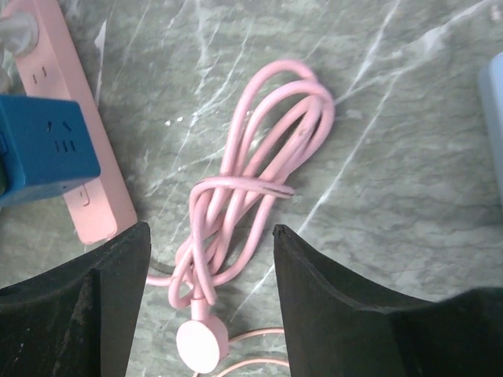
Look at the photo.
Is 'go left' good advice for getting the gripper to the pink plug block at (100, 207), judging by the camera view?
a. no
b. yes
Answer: b. yes
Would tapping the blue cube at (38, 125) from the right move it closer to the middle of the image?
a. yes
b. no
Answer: b. no
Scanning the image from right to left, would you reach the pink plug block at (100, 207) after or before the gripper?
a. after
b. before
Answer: a. after
